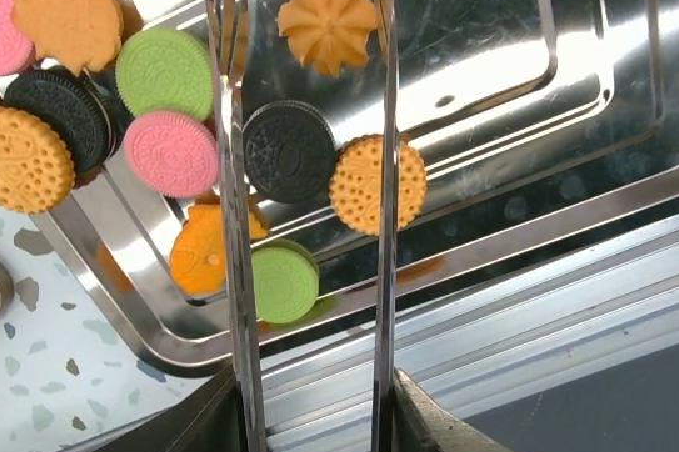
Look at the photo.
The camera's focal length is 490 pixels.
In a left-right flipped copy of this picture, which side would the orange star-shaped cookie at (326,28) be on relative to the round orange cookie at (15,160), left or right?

Left.

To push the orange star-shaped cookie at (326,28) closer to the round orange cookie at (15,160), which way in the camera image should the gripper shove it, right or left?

Left.

